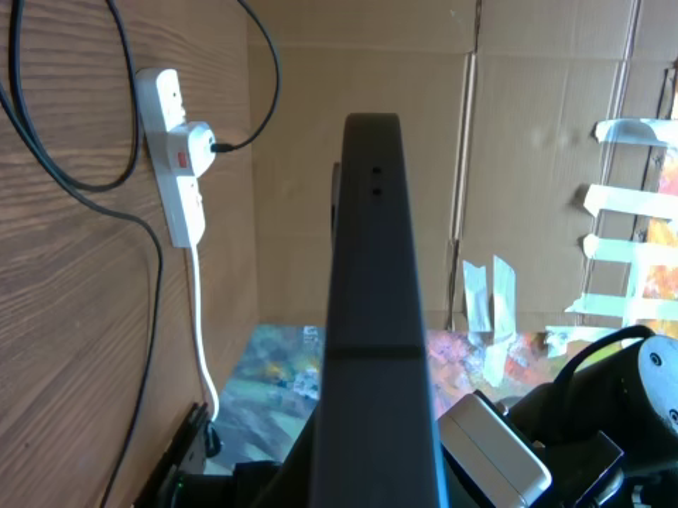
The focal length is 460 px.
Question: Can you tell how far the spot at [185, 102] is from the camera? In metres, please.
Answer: 0.605

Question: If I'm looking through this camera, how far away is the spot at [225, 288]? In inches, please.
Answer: 31.7

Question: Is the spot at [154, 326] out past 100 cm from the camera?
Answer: No.

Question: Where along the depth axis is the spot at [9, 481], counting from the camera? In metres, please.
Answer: 0.326

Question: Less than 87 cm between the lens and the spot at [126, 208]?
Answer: Yes.

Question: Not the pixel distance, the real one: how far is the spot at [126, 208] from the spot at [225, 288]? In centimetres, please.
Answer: 35.1

